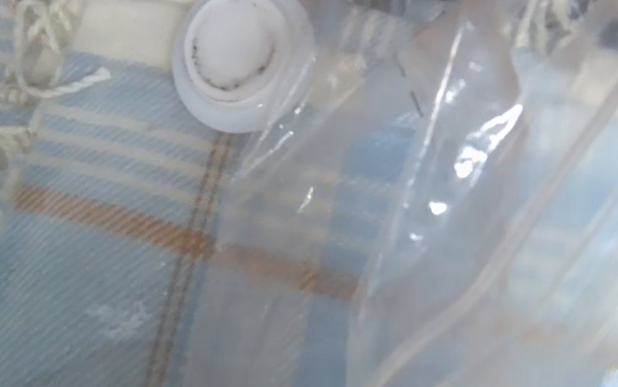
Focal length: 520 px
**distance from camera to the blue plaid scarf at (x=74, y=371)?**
Approx. 175 millimeters.

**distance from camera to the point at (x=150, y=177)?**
Approx. 192 millimeters.

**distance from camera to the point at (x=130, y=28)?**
Approx. 208 millimeters.

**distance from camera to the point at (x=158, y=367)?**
Approx. 174 millimeters.

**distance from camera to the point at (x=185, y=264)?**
Approx. 183 millimeters.

